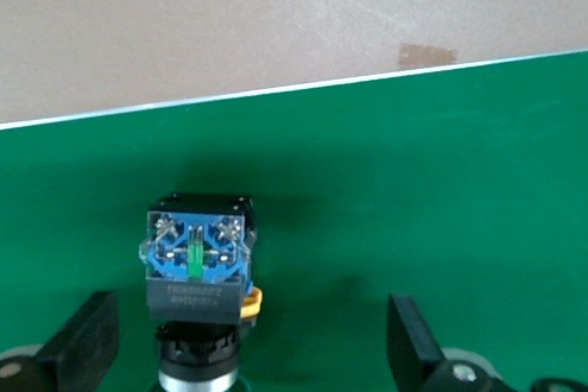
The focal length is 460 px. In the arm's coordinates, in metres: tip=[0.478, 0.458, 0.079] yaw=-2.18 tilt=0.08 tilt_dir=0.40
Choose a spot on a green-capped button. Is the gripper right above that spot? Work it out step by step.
Green-capped button: at (195, 267)
Where the gripper would land: (258, 298)
Gap right in the image ≈ -0.018 m
Gap up in the image ≈ 0.018 m
Image right, in the arm's axes = (cos(yaw), sin(yaw)) = (cos(-2.18), sin(-2.18)) = (-0.572, -0.820)
Image up, in the arm's axes = (-sin(yaw), cos(yaw)) = (0.820, -0.572)
Move = gap right × image right + gap up × image up = -0.018 × (-0.572, -0.820) + 0.018 × (0.820, -0.572) = (0.025, 0.004) m
Goal = tip + move = (0.478, 0.458) + (0.025, 0.004) = (0.503, 0.462) m
Length of the move = √(0.025² + 0.004²) = 0.025 m
Lined up (within 0.02 m)? 0.025 ≥ 0.02, so no
